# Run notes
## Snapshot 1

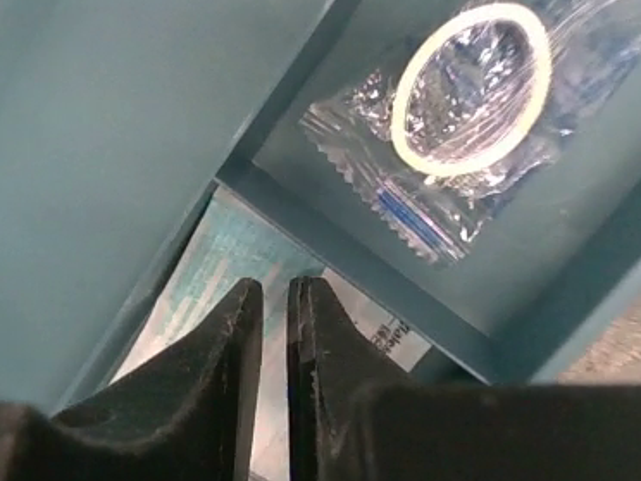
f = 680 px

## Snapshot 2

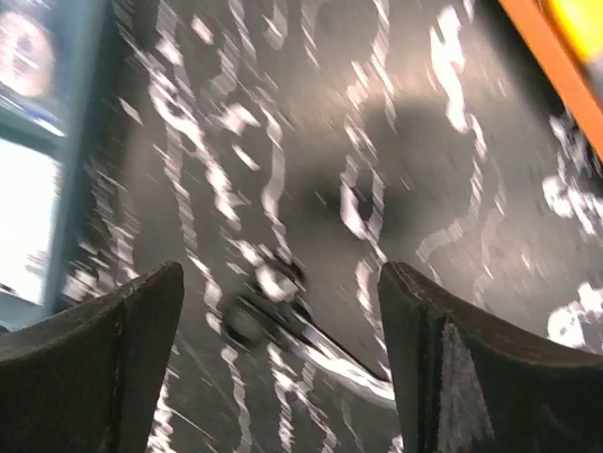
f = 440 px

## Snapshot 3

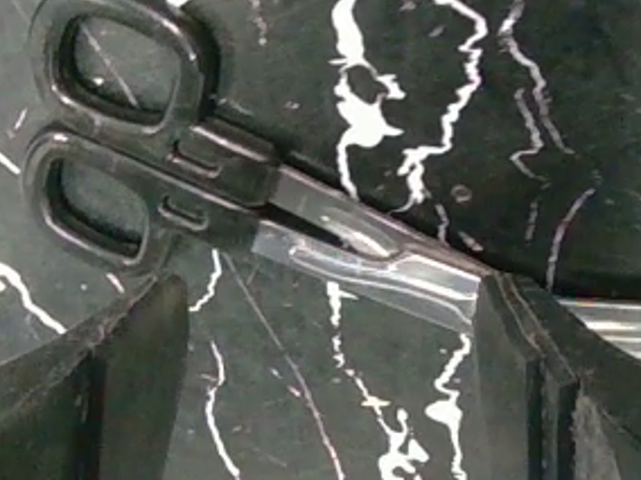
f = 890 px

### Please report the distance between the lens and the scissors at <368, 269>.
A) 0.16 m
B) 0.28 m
A)

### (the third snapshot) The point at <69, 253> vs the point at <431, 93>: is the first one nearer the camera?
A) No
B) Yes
A)

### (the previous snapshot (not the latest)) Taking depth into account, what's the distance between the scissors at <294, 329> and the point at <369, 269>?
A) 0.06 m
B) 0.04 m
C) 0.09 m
A)

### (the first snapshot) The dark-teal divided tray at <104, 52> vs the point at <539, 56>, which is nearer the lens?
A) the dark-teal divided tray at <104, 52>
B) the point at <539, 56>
B)

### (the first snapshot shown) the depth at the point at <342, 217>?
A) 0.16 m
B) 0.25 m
A)

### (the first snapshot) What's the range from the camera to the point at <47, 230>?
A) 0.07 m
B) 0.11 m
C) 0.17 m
C)

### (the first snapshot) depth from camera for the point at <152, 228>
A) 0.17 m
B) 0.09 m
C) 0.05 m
A)

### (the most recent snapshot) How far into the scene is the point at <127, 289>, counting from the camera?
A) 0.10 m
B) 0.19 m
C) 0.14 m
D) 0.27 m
B)

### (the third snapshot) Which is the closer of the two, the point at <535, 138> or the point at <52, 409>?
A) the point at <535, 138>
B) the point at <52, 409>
B)

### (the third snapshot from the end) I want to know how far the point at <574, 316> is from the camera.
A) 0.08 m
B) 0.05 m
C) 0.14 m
C)

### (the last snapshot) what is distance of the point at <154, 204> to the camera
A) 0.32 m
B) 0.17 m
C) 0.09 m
B)

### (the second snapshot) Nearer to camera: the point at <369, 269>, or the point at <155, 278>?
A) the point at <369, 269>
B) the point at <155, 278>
B)

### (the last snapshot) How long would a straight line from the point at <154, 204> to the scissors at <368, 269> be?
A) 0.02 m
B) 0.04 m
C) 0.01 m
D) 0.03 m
B)

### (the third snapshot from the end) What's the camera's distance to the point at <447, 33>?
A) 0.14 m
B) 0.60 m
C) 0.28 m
A)

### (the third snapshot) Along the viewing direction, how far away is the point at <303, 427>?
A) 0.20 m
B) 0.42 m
A)

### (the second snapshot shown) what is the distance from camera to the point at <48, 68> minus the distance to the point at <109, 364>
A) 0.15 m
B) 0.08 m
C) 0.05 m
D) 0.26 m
A)

